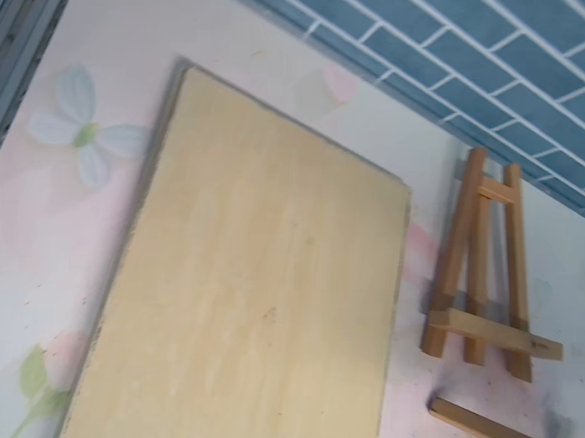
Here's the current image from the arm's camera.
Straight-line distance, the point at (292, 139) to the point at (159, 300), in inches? Around 8.7 in, point to point.
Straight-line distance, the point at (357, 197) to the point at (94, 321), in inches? Around 12.5 in, point to point.
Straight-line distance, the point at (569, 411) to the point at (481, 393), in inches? Around 7.1 in, point to point.
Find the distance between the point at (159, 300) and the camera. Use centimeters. About 32.0 cm from the camera.
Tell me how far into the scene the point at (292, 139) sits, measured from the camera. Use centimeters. Its depth is about 43.0 cm.
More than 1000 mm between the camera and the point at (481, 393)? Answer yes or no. No
